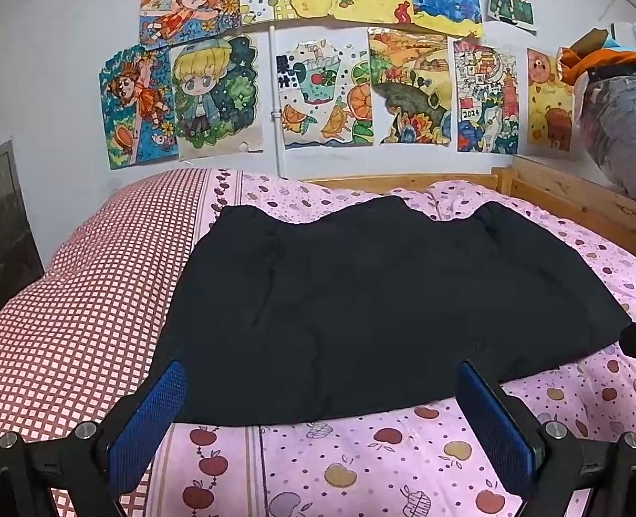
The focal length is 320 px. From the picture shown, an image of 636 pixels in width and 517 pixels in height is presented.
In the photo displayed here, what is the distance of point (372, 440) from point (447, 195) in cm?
66.2

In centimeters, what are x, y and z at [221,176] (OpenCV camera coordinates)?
(-18.7, -16.0, 59.9)

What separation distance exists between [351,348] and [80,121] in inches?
42.50

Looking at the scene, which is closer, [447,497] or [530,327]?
[447,497]

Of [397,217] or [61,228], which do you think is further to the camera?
[61,228]

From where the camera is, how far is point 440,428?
8.35 inches

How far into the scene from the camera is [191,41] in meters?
0.720

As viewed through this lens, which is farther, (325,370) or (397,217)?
(397,217)

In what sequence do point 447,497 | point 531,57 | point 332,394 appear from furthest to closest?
point 531,57
point 332,394
point 447,497

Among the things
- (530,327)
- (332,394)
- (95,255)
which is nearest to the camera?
(332,394)

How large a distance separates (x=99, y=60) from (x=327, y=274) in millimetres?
1012

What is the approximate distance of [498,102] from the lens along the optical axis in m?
0.862

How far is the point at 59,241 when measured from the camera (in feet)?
3.007

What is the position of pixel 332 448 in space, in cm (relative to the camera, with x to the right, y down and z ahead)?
(1.0, 13.3, 19.8)

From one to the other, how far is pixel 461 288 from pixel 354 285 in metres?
0.101

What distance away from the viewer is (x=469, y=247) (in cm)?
37.0

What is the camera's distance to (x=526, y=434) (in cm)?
5.9

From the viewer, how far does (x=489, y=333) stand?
246 millimetres

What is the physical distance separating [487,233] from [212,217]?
43.0cm

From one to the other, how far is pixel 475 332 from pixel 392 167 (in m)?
0.774

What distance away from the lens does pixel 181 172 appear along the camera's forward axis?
1.920ft

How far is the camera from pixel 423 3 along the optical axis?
28.05 inches

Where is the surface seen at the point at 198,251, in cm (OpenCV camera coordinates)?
(-12.8, -0.8, 33.2)
